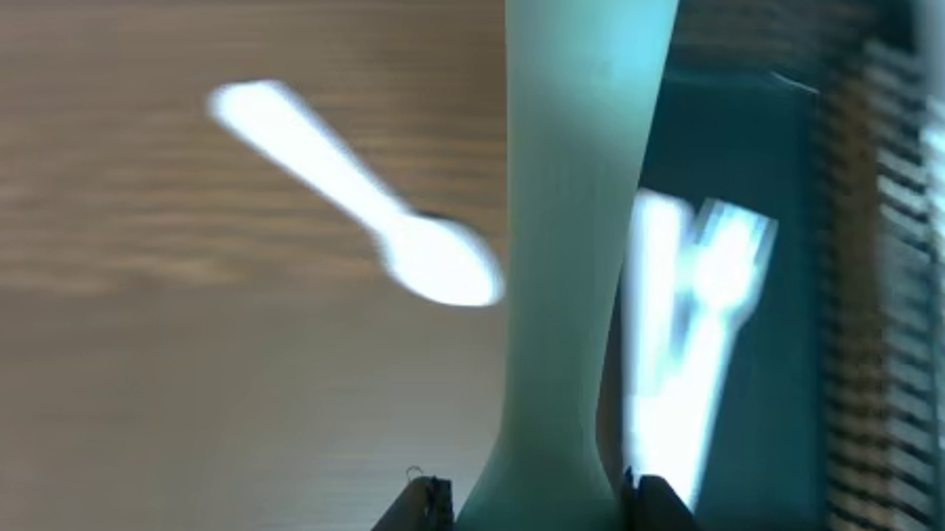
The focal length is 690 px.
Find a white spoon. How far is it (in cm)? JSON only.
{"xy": [440, 262], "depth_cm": 33.4}
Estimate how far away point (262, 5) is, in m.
0.344
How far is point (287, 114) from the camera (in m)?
0.339
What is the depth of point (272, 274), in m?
0.331
